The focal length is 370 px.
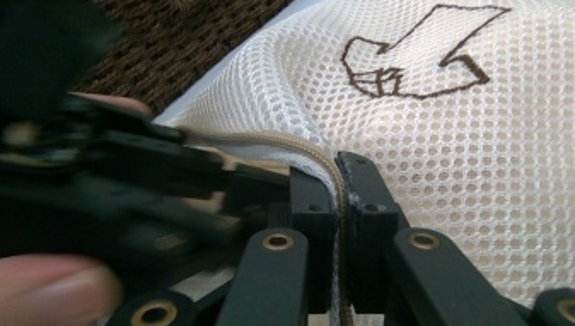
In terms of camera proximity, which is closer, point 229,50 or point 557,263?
point 557,263

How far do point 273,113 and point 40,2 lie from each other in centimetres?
7.0

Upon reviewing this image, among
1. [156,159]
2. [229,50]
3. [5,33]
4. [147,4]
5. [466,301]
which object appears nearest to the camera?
[466,301]

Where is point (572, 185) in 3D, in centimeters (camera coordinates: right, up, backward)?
(8.9, -0.7, -11.0)

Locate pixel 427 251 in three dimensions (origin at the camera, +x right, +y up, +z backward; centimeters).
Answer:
(2.6, -1.7, -6.8)

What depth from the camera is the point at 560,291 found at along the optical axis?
5.7 centimetres

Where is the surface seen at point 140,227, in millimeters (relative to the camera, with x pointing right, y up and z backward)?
(-42, -19, -109)

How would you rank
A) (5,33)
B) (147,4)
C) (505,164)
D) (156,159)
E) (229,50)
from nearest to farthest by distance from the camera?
(5,33) < (505,164) < (156,159) < (147,4) < (229,50)

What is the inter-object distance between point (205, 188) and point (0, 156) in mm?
60

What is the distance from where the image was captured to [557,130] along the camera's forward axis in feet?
0.399

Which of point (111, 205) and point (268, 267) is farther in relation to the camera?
point (111, 205)

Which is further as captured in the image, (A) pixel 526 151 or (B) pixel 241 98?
(B) pixel 241 98

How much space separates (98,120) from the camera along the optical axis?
0.455 feet

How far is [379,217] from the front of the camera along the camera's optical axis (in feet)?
0.254

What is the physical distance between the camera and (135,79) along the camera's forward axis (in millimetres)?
294

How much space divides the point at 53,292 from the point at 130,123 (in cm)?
7.2

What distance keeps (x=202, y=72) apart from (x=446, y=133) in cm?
26.4

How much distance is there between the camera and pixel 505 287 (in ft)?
0.347

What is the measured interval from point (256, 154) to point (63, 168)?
5.9cm

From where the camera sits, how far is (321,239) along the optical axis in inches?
3.17

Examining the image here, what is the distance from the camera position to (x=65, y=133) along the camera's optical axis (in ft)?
0.387

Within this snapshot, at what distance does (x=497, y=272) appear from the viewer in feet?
0.356

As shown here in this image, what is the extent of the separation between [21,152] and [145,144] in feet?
0.141
